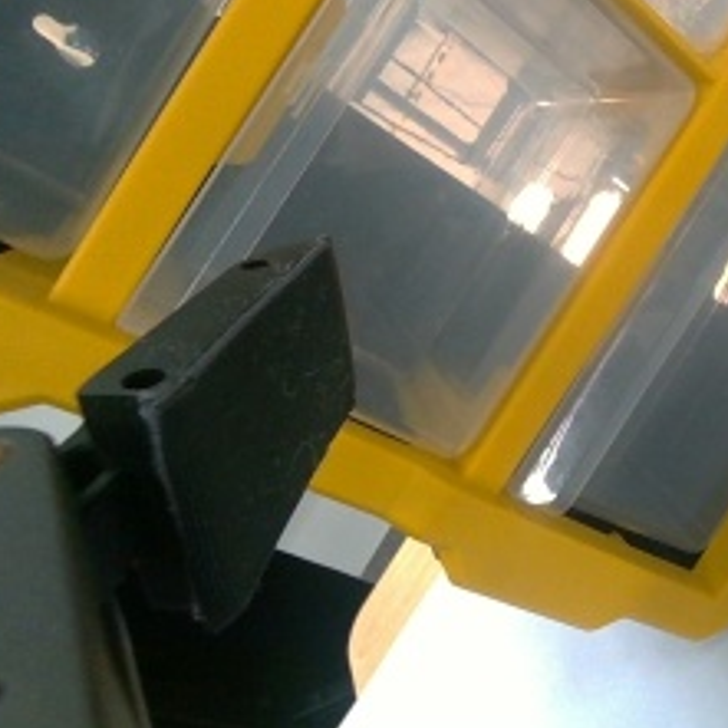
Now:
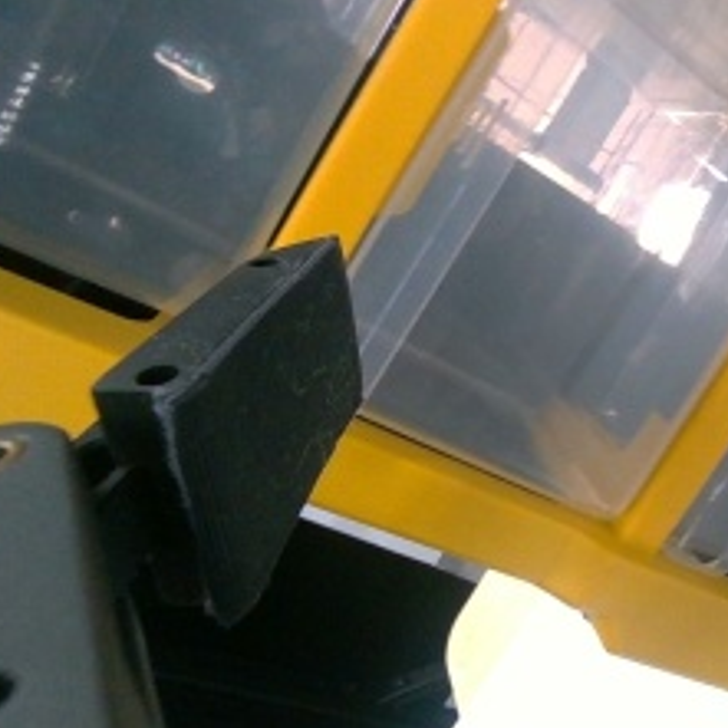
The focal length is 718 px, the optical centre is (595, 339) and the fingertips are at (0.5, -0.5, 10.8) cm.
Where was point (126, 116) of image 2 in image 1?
out of view
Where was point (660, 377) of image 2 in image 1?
[498, 326]
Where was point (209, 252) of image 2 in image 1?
[59, 197]
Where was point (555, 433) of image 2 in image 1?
[401, 374]
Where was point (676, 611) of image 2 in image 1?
[519, 546]
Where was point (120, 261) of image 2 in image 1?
out of view
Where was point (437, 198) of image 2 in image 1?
[275, 148]
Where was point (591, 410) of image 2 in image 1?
[434, 354]
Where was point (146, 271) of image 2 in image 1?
out of view
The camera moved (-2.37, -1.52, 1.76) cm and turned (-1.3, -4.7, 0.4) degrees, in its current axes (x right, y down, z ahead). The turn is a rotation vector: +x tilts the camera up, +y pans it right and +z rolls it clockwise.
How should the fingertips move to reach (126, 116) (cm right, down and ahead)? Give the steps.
Match in image 1: out of view, so can't triangulate
Depth by eye ≈ 11.7 cm
Right of the camera = (x − centre x) × depth ÷ focal length = (126 − 595) × 11.7 ÷ 718 = -7.6 cm
Down from the camera = (y − centre y) × depth ÷ focal length = (116 − 339) × 11.7 ÷ 718 = -3.6 cm
Offset = (right, down, depth) − fingertips = (-7.6, -3.6, 11.7) − (0.5, -0.5, 10.8) = (-8.1, -3.1, 0.9) cm
Would the fingertips close on that exact spot? no
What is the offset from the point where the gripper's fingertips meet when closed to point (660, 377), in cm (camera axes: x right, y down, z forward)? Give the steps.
Match in image 1: (498, 326)
Lens distortion: small
With the camera's turn undone = (498, 326) rotated by (1.3, 4.7, -0.4) degrees = (557, 310)
Parallax in x = 557 − 660 = -103 px
Pixels from centre = 557 − 595 = -38 px
Depth = (focal length × move right − pixels from centre × move ahead) ÷ parallax = (718 × (-2.37) − (-38) × 1.76) ÷ (-103) = (-1701.66 − (-66.88)) ÷ (-103) = -1634.78 ÷ (-103) = 15.9 cm
Right of the camera = (x − centre x) × depth ÷ focal length = (660 − 595) × 15.9 ÷ 718 = 1.4 cm
Down from the camera = (y − centre y) × depth ÷ focal length = (377 − 339) × 15.9 ÷ 718 = 0.8 cm
Offset = (right, down, depth) − fingertips = (1.4, 0.8, 15.9) − (0.5, -0.5, 10.8) = (0.9, 1.3, 5.1) cm
Would the fingertips close on that exact spot? no
